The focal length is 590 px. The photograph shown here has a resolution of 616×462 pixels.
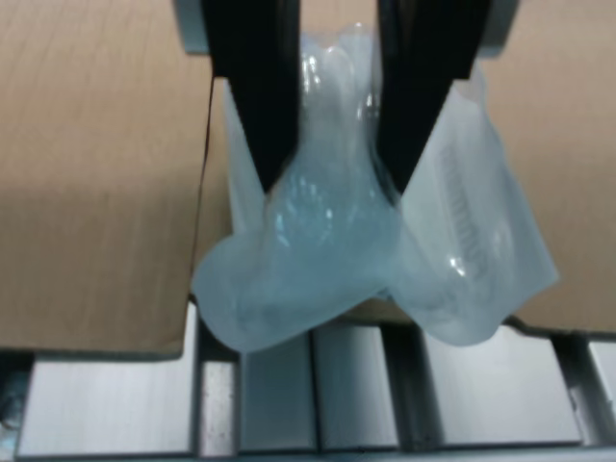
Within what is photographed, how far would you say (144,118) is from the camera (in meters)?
0.155

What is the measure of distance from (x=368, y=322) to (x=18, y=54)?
4.68 inches

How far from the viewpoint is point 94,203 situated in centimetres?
13.7

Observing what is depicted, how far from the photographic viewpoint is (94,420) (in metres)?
0.110

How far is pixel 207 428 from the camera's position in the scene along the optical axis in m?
0.114

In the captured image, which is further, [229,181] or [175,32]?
[175,32]

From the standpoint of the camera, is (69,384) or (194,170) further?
(194,170)

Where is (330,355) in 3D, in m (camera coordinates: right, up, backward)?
(0.004, -0.027, -0.125)

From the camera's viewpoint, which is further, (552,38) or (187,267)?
(552,38)

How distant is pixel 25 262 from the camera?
0.412 ft

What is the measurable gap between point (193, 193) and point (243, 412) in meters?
0.054

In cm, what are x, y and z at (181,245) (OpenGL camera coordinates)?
(-2.9, -0.4, -13.4)

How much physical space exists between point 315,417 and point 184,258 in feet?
0.145

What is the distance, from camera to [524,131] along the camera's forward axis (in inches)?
6.95

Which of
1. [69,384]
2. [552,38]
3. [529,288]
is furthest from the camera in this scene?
[552,38]

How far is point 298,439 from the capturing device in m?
0.114

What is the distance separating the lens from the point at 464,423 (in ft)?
0.395

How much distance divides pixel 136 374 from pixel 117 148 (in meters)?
0.059

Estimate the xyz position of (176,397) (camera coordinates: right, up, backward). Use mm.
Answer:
(-26, -33, -115)

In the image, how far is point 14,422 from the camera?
115 millimetres

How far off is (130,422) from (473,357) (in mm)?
71

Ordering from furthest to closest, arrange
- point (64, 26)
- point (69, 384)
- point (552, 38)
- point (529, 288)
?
point (552, 38) → point (64, 26) → point (529, 288) → point (69, 384)
